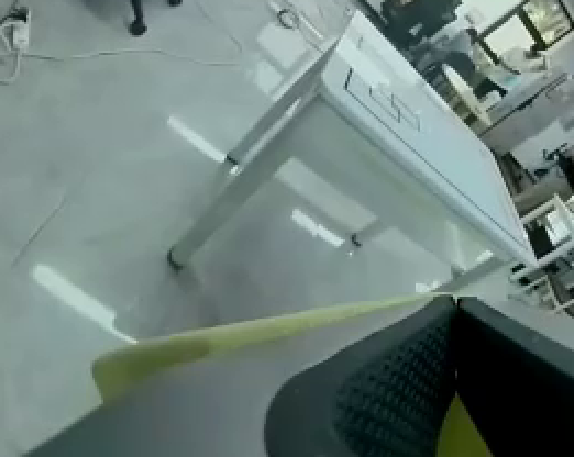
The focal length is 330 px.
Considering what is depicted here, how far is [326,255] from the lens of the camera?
1.700m

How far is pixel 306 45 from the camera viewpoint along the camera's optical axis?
2674 mm

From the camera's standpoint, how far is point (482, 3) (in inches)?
166.97

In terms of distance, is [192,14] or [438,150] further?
[192,14]

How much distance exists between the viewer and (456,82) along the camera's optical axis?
7.006 ft

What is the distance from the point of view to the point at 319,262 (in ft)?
5.415

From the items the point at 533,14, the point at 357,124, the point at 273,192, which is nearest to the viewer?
the point at 357,124

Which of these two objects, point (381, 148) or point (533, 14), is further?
point (533, 14)

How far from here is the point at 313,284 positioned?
5.150 feet

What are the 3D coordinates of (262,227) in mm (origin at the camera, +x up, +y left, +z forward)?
(4, 103, 1569)

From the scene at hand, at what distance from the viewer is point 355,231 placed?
189.6 cm

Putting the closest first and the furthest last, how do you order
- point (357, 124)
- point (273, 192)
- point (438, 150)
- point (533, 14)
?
point (357, 124)
point (438, 150)
point (273, 192)
point (533, 14)

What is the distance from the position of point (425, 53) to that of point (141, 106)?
4485 mm

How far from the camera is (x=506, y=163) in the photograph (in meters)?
5.289

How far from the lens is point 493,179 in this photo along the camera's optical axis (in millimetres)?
1067

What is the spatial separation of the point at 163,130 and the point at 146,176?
0.813ft

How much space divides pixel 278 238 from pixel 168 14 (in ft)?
4.570

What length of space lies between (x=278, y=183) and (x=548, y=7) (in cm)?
610.8

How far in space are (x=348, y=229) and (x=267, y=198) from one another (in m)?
0.497

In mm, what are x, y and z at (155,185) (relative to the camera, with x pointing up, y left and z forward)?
(145, 505, 1379)

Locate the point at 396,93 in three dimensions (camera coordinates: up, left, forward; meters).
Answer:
(0.372, -0.283, 0.851)

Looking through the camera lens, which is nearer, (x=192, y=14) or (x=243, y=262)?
(x=243, y=262)

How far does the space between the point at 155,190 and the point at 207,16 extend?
1305 mm
